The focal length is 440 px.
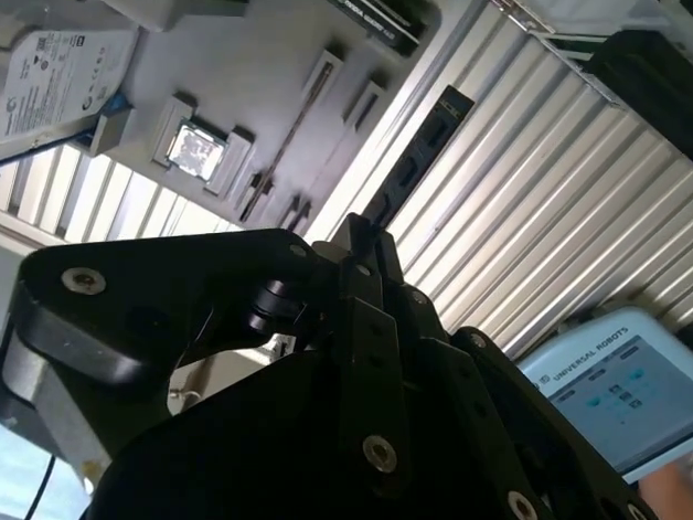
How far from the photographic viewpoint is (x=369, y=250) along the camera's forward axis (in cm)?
13.8

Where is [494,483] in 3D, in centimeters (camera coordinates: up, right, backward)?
(-3.3, 2.2, -6.4)

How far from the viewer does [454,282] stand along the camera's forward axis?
39.7 cm

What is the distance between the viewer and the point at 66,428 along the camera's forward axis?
0.065 m

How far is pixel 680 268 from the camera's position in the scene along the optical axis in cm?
38.8

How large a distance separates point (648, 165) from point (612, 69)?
204 mm

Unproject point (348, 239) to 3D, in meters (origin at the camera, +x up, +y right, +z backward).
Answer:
(0.007, 0.001, -0.141)

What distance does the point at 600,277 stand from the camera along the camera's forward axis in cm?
39.5

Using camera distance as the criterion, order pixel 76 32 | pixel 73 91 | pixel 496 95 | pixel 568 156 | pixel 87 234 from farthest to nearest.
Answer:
pixel 87 234
pixel 568 156
pixel 496 95
pixel 73 91
pixel 76 32

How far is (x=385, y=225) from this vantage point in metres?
0.152

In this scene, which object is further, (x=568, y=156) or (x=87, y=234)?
(x=87, y=234)

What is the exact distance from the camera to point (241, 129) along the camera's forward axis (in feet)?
1.059

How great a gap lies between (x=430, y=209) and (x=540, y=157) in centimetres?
9.3

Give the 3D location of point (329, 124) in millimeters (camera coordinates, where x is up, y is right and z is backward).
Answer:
(100, -13, -320)

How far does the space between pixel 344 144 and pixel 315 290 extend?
0.777 feet

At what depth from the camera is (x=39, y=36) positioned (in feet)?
0.646

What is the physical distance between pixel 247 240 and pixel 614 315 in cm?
38.4

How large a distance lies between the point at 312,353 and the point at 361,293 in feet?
0.084

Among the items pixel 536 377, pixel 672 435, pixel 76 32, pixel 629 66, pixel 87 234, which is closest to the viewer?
pixel 629 66

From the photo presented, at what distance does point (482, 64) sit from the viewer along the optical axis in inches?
12.14

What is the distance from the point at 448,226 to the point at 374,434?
31.9 centimetres

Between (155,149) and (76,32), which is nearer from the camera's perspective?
(76,32)

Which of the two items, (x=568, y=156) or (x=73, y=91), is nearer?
(x=73, y=91)
